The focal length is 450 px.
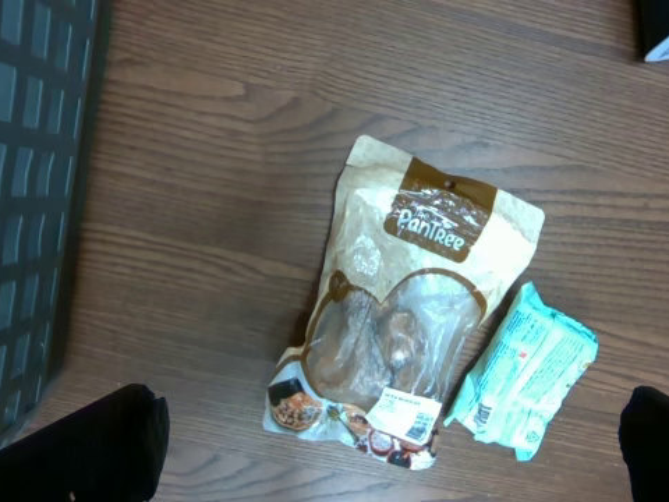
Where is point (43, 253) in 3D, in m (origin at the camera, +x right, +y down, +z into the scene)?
(-0.175, 0.001, 0.291)

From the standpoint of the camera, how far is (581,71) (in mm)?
332

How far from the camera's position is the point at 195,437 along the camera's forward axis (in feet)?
1.206

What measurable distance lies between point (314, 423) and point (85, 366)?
18.2 cm

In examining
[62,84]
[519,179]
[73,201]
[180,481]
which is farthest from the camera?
[180,481]

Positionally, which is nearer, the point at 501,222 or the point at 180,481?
the point at 501,222

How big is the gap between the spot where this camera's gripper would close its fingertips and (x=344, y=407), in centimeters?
24.8

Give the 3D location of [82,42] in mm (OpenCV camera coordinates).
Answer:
(-152, -127, 288)

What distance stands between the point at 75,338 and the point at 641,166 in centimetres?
46.2

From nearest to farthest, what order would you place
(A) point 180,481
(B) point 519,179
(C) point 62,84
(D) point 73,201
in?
1. (C) point 62,84
2. (D) point 73,201
3. (B) point 519,179
4. (A) point 180,481

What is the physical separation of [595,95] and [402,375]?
263 millimetres

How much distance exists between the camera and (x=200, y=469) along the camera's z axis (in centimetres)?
37.0

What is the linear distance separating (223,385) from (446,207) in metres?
0.220

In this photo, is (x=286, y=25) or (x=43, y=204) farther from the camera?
(x=286, y=25)

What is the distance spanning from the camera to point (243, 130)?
343mm

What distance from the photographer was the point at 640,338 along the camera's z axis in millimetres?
352

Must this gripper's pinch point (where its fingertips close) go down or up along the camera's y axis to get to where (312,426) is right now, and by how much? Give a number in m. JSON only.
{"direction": "down", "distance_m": 0.095}

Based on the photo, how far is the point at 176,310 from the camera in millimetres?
358

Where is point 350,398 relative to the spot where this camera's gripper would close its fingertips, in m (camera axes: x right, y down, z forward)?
(0.004, 0.071, 0.229)

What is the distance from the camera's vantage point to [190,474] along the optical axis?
0.371 meters

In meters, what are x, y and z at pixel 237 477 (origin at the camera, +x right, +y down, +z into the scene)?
(-0.077, 0.182, 0.370)

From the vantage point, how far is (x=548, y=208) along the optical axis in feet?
1.126

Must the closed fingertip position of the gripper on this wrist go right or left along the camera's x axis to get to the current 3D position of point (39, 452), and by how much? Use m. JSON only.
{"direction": "left", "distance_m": 0.051}

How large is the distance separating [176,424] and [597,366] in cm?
34.4

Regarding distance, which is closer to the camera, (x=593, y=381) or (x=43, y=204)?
(x=43, y=204)

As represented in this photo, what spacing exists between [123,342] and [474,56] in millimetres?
345

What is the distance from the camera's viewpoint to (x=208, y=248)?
352 millimetres
